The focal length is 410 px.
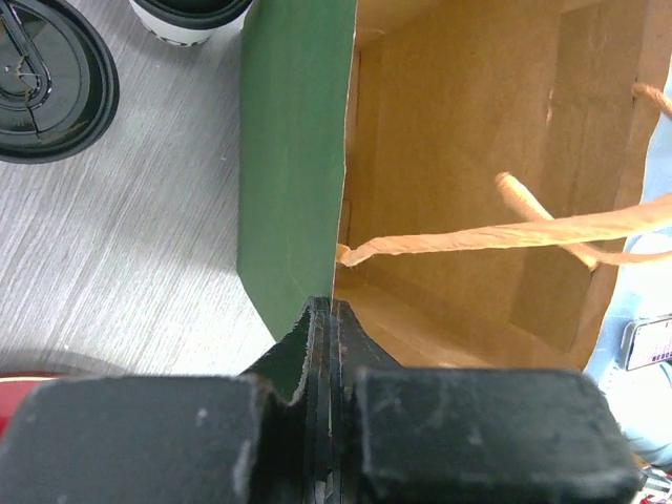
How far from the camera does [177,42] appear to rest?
306 mm

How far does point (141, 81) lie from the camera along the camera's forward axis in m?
0.319

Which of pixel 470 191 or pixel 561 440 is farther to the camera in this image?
pixel 470 191

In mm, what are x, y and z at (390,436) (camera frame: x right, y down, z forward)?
(4, 14, 31)

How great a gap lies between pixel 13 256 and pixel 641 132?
0.398 meters

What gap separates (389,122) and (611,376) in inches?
23.39

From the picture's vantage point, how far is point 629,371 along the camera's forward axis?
0.648 metres

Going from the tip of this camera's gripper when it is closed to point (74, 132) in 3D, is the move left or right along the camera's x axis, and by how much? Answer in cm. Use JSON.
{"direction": "left", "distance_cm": 13.5}

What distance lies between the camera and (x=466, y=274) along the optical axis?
0.792 ft

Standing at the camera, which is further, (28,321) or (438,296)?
(28,321)

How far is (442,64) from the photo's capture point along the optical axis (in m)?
0.251

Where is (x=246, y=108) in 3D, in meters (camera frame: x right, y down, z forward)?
(-0.070, -0.113, 0.319)

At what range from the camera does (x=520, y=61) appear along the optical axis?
20.2cm

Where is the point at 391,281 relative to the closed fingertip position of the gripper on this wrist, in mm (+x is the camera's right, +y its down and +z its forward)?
(45, 3, 166)

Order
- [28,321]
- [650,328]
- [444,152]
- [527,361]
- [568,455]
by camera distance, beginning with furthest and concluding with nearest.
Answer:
[650,328] > [28,321] > [444,152] > [527,361] > [568,455]

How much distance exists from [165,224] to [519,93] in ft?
0.925

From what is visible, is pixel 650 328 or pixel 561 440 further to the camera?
pixel 650 328

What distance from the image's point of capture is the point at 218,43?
33.5 cm

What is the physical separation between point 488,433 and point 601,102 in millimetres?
186

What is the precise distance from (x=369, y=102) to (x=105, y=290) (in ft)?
0.876

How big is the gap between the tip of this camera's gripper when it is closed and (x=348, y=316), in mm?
31

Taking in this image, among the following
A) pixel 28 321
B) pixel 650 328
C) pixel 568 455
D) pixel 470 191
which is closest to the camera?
pixel 568 455

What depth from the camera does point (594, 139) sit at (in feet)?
0.562

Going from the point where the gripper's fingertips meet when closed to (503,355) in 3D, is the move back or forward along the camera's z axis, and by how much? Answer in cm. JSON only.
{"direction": "forward", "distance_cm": 6.1}

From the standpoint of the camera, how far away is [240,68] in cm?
34.4

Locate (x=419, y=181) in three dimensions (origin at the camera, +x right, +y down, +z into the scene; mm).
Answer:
(56, -49, 279)

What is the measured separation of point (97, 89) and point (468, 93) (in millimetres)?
202
